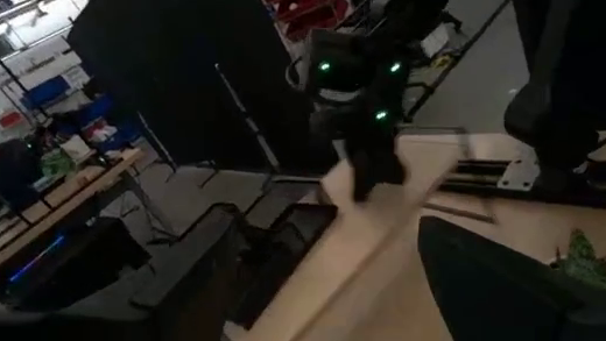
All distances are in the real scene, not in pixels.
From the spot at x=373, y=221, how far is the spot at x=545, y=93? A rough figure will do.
28 cm
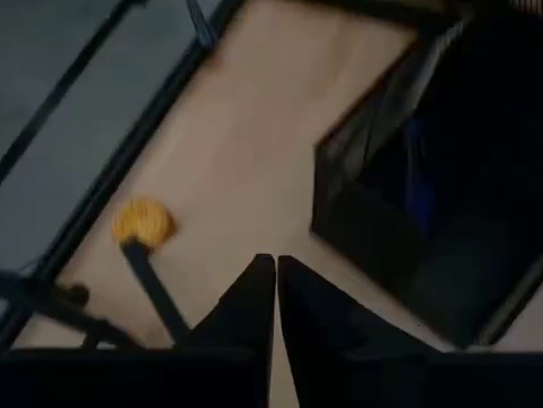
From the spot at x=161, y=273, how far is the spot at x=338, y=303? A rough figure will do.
34 cm
